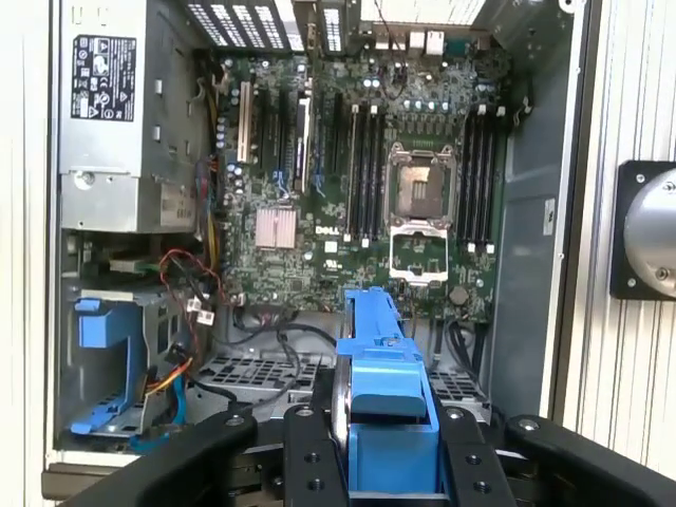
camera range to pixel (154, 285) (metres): 0.385
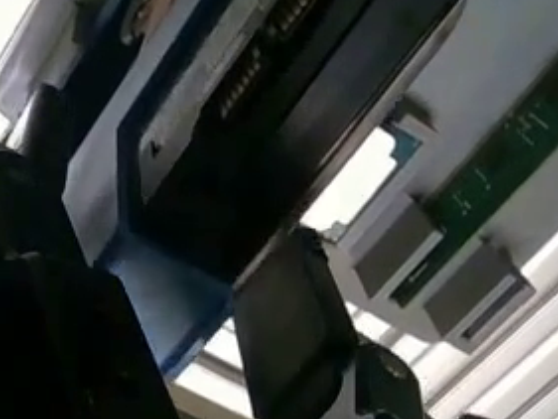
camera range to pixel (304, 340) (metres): 0.126
